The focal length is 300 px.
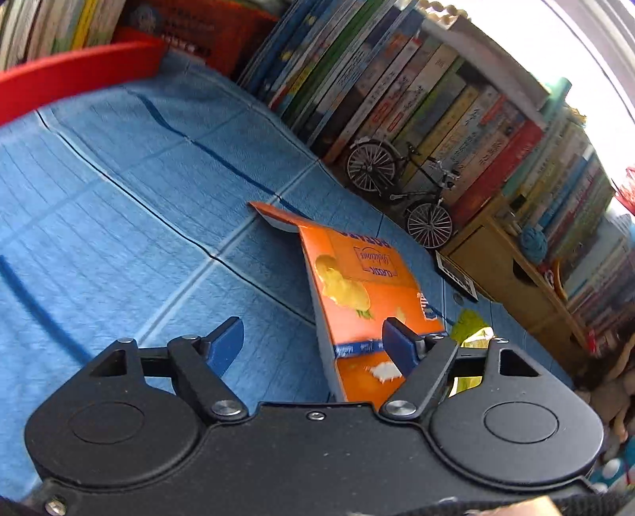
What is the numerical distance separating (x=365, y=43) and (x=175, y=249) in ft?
1.007

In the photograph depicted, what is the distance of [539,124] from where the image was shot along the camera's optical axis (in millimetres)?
268

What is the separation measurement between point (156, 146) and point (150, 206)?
76 millimetres

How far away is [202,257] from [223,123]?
0.606 ft

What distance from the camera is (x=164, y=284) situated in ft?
0.517

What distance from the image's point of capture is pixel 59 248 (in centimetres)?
12.7

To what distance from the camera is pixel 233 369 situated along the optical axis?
0.148 meters

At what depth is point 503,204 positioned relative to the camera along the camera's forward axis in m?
0.361

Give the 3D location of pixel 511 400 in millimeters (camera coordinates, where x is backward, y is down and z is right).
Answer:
(-54, 36, 48)

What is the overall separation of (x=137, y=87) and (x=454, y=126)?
0.388m

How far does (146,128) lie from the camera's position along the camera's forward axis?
229 mm

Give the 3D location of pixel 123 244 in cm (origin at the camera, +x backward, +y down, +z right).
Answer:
(-15.6, -0.4, -11.8)

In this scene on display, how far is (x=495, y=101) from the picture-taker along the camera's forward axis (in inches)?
11.36

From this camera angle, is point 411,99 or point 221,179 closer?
point 221,179

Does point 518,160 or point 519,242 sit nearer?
point 518,160

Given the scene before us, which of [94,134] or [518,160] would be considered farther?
[518,160]

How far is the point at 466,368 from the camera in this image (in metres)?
0.087
